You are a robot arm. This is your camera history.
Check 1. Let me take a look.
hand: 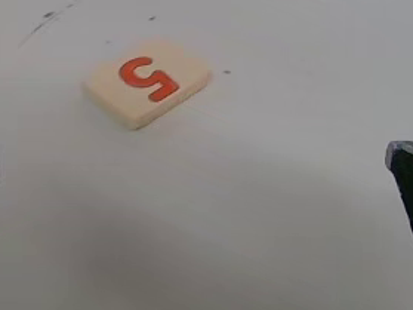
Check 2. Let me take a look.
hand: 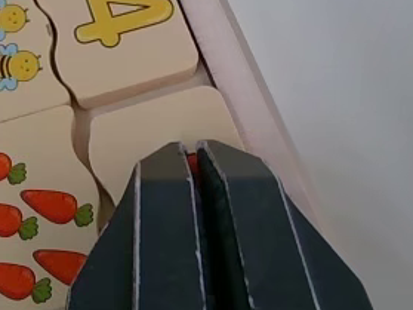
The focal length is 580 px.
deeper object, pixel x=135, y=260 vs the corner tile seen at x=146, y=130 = The corner tile seen at x=146, y=130
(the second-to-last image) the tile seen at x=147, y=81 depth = 18cm
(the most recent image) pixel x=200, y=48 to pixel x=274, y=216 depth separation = 4cm
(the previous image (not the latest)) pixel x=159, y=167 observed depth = 16cm
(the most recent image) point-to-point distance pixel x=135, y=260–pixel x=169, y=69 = 6cm
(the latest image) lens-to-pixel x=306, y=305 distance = 6cm
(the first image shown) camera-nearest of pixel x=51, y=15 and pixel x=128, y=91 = Pixel x=128, y=91
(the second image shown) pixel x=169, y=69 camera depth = 11cm
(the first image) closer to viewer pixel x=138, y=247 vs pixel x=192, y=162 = Pixel x=138, y=247
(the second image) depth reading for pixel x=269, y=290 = 6cm
